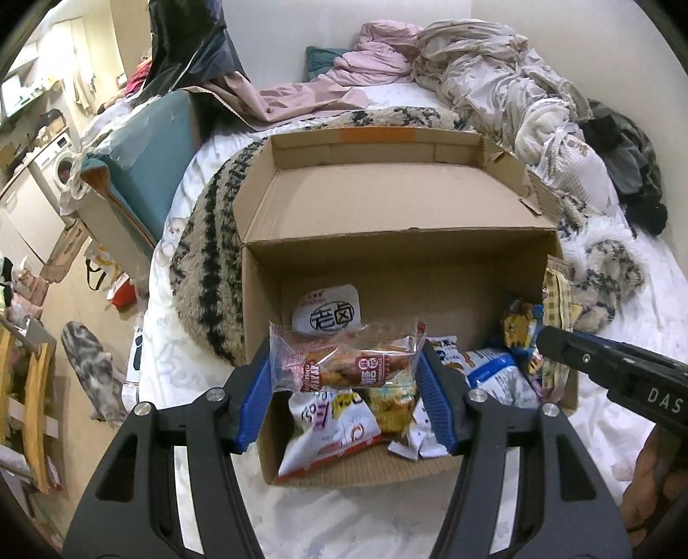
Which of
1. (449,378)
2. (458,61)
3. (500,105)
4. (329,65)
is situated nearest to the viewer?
(449,378)

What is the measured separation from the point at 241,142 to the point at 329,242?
2.088 ft

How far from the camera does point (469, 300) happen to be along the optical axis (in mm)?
278

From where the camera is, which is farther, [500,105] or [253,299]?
[500,105]

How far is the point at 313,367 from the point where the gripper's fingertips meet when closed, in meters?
0.033

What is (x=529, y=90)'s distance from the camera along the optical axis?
0.444 metres

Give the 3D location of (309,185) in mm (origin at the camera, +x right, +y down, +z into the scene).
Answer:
(-37, -93, 260)

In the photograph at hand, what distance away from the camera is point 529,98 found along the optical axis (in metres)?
0.441

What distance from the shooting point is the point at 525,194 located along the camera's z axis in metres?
0.233

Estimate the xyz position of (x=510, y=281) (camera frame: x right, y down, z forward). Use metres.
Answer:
(0.200, 0.006, 0.277)

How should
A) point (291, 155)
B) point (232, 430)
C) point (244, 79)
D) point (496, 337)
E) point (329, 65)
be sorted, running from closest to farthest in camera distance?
point (232, 430) < point (496, 337) < point (291, 155) < point (244, 79) < point (329, 65)

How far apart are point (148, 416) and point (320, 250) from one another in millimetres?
168

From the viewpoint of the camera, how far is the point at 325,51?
3.356 ft

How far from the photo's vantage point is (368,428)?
0.189 meters

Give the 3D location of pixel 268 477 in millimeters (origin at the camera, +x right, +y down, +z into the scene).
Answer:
(-55, 144, 144)

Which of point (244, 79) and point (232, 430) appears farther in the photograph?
point (244, 79)

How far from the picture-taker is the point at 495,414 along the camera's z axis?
0.062 meters

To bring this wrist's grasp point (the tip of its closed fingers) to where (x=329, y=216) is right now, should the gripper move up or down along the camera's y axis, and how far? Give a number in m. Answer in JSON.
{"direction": "up", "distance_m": 0.081}

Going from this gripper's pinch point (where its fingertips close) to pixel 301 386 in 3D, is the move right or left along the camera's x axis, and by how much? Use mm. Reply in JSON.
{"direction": "left", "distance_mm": 18}

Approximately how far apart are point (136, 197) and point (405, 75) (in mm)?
1319

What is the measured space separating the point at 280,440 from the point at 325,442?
5.4 centimetres

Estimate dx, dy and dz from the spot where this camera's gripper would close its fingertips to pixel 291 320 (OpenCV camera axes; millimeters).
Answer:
(-55, 11, 135)

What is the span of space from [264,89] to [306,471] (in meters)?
1.261

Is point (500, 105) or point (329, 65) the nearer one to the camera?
point (500, 105)

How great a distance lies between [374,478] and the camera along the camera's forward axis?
5.91 inches

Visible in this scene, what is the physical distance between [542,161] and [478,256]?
0.357 meters

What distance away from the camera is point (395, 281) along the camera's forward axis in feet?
0.924
